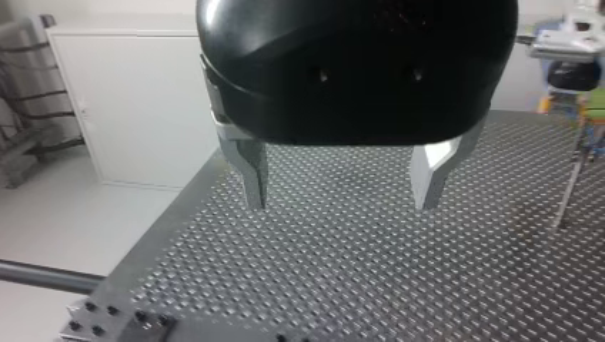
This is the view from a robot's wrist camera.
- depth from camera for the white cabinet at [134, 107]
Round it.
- 176 cm
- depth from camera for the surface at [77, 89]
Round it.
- 178 cm
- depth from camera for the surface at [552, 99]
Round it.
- 70 cm
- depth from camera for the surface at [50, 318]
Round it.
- 148 cm
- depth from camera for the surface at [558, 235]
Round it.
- 61 cm
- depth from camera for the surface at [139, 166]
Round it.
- 193 cm
